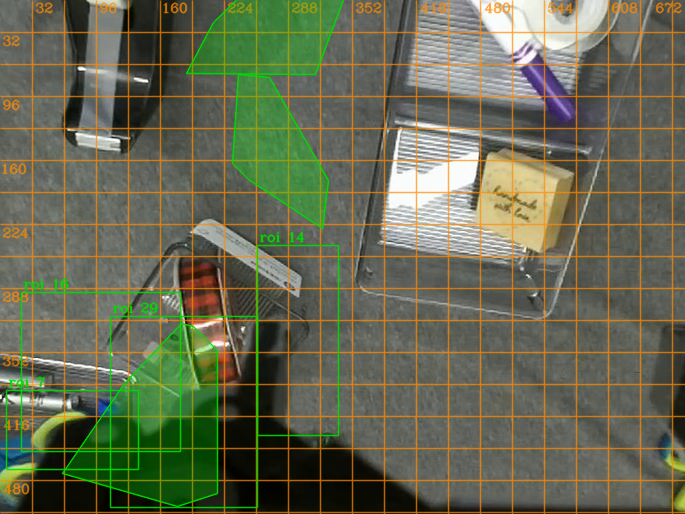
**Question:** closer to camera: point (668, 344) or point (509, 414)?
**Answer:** Point (668, 344).

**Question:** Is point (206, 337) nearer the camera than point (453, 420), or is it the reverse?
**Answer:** Point (206, 337).

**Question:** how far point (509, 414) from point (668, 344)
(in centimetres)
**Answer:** 40.3 cm.

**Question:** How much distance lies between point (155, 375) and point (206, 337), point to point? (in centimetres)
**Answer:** 6.8 cm.

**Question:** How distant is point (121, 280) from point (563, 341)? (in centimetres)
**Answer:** 33.3 cm.

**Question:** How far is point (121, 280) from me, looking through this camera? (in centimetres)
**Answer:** 51.2 cm.

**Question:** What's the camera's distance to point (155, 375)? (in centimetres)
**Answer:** 45.5 cm.

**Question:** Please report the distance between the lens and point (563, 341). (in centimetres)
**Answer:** 51.1 cm.

